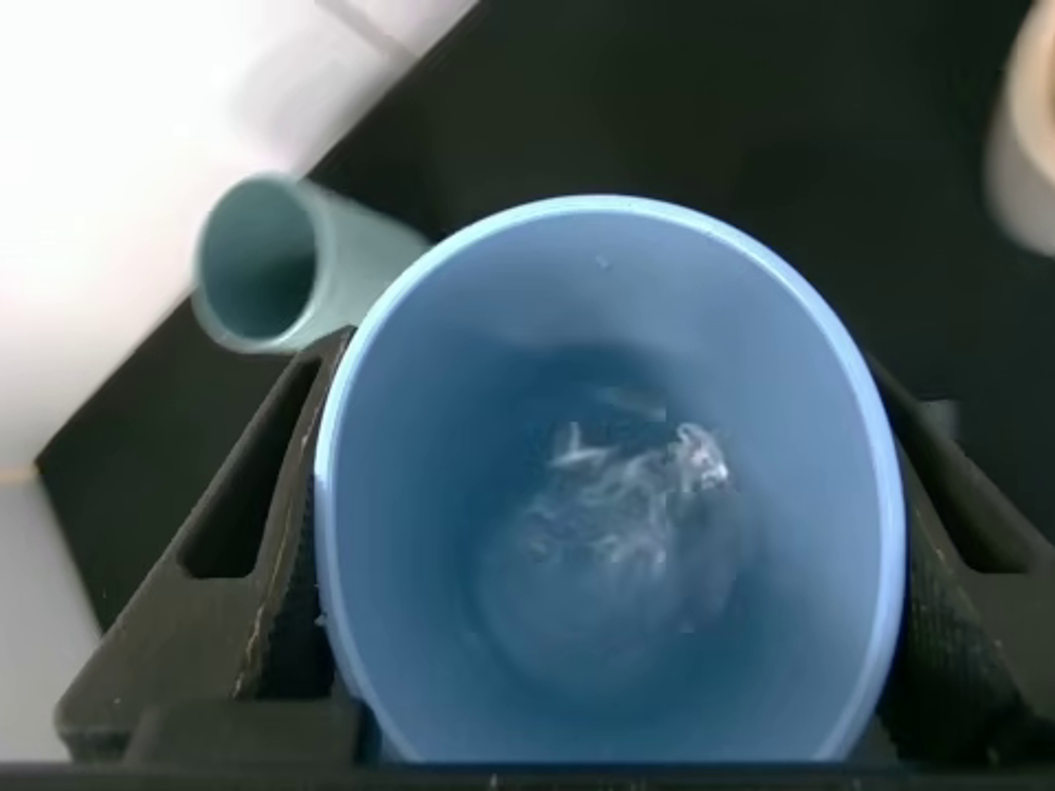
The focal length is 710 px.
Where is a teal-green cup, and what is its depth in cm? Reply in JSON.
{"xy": [302, 253], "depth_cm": 34.4}
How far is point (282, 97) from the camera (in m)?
0.37
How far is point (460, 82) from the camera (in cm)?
35.4
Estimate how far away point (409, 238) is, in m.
0.35
